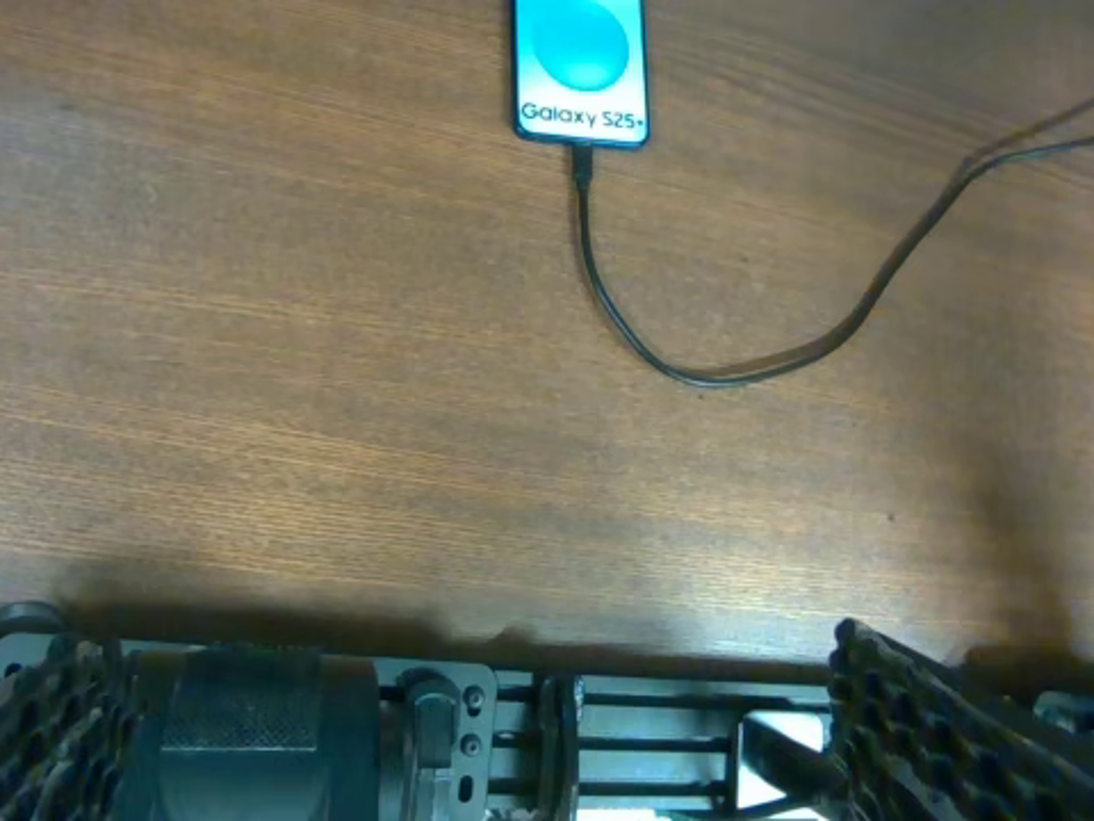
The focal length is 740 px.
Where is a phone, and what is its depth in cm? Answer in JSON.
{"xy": [582, 67], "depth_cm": 39.5}
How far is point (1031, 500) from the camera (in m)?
0.45
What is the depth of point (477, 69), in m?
0.39
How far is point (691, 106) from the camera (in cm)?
42.0
